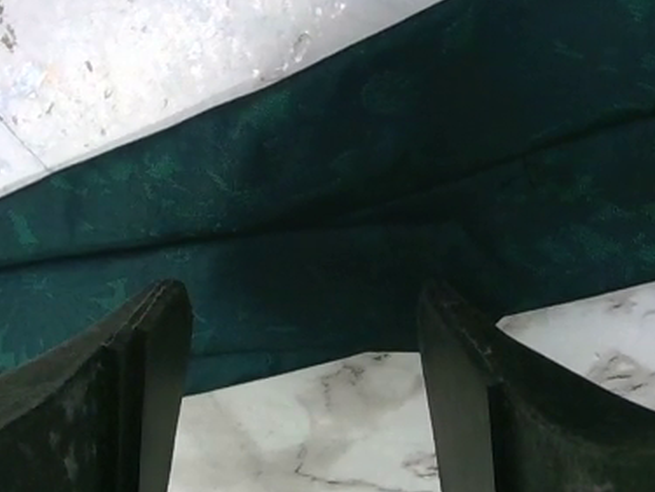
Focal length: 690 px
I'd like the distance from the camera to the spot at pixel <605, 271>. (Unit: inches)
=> 6.1 in
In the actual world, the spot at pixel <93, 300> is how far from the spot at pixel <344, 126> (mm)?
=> 81 mm
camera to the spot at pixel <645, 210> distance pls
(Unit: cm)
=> 14.5 cm
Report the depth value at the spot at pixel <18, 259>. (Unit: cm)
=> 18.4 cm
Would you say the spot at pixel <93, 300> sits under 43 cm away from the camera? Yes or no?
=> Yes
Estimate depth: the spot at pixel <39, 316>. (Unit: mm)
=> 182 mm
